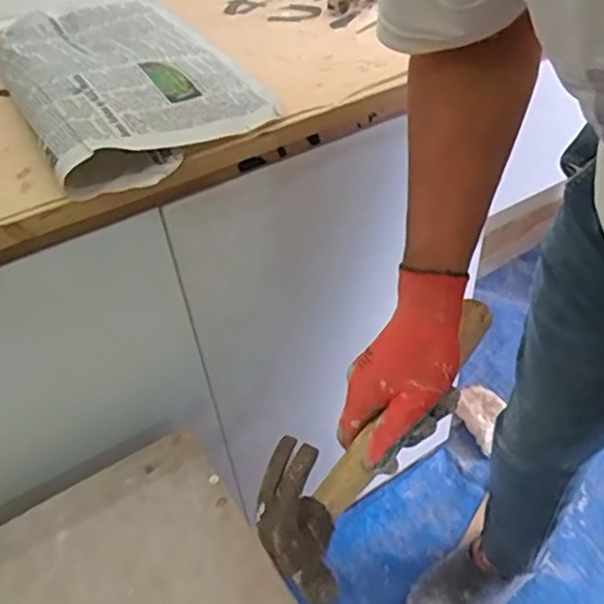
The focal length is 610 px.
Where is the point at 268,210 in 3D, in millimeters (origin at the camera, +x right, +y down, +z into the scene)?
(-31, -87, 568)

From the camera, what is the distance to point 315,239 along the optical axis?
2.081ft

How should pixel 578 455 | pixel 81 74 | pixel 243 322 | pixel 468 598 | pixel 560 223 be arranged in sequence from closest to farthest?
pixel 81 74, pixel 560 223, pixel 243 322, pixel 578 455, pixel 468 598

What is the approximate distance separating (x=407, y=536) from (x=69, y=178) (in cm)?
93.5

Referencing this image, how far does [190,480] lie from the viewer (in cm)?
56.6

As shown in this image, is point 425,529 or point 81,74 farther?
point 425,529

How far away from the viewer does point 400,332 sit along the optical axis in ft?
1.571

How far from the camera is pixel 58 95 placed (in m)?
0.483

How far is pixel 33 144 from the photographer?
509 mm

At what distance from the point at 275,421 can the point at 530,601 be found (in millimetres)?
635

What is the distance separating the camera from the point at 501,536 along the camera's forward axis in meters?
0.919

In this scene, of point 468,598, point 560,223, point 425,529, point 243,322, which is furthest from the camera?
point 425,529

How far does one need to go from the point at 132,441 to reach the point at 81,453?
2.02 inches

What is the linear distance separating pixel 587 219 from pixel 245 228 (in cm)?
31.9

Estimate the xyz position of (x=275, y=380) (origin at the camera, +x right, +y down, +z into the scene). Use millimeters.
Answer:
(-30, 89, 712)

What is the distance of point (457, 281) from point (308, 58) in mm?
288

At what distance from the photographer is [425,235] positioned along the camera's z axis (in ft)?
1.534

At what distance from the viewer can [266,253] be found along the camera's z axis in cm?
60.4

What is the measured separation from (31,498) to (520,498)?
668 mm

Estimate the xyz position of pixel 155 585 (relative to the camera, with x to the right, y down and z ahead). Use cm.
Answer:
(-11.6, 22.4, 50.2)

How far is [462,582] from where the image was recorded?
1.007 m

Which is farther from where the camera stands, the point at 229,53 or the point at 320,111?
the point at 229,53

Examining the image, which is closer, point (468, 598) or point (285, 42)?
point (285, 42)
